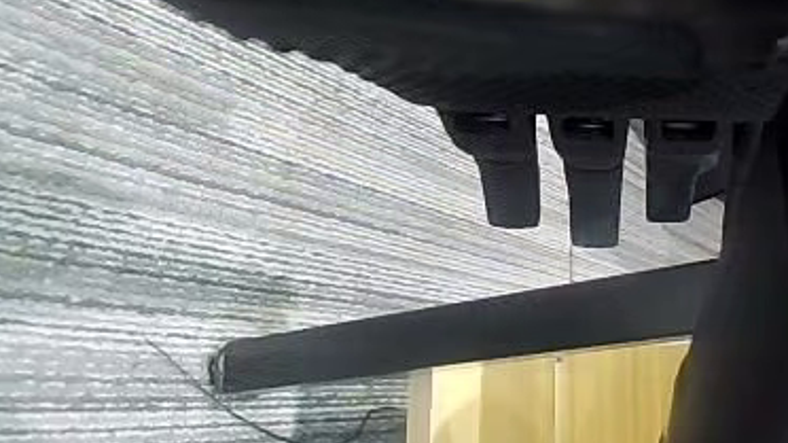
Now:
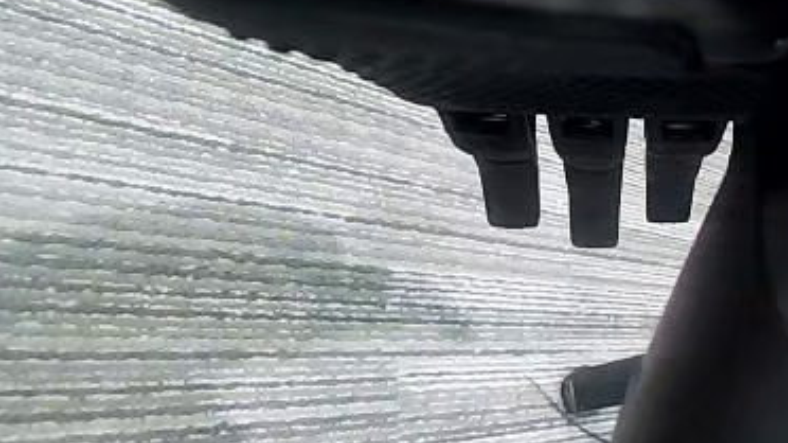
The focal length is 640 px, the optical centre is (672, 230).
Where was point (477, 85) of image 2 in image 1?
on the gripper
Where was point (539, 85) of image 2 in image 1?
on the gripper
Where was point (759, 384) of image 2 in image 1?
on the gripper
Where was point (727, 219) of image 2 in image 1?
on the gripper
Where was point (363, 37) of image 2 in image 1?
on the gripper
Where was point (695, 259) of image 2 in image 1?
on the gripper
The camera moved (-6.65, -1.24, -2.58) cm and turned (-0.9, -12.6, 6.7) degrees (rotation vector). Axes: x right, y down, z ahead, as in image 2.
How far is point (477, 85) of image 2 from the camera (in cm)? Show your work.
In image 1: it moves with the camera, so can't triangulate
Estimated depth ~ 7.3 cm
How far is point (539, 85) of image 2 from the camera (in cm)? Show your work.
In image 1: it moves with the camera, so can't triangulate
Estimated depth ~ 7.3 cm
